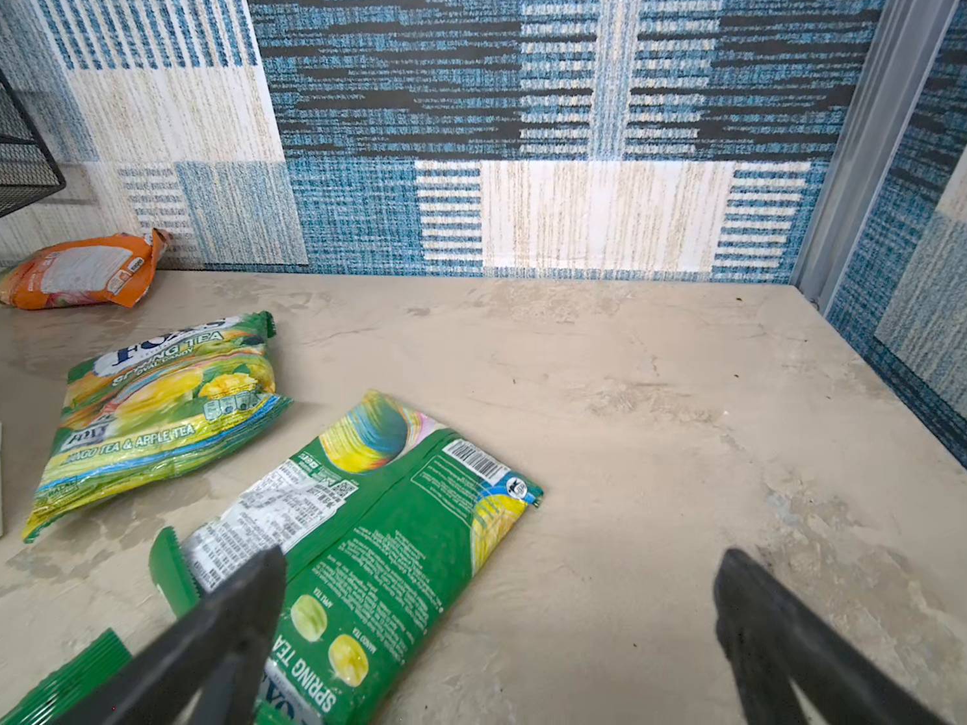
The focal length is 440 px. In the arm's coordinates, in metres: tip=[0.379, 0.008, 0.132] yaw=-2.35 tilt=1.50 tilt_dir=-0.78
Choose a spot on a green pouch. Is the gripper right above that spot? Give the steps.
Green pouch: at (387, 512)
Going straight down, the gripper lands: below the picture
Gap right in the picture ≈ -0.055 m
Gap up in the picture ≈ 0.089 m
Picture right, in the arm's axes = (cos(yaw), sin(yaw)) = (cos(-2.35), sin(-2.35)) = (-0.703, -0.711)
Picture up, in the arm's axes = (-sin(yaw), cos(yaw)) = (0.711, -0.703)
Move = gap right × picture right + gap up × picture up = -0.055 × (-0.703, -0.711) + 0.089 × (0.711, -0.703) = (0.102, -0.023) m
Target = tip + move = (0.379, 0.008) + (0.102, -0.023) = (0.481, -0.015) m
Distance to move = √(0.102² + (-0.023)²) = 0.105 m
Lined up (within 0.02 m)? 0.105 ≥ 0.02, so no
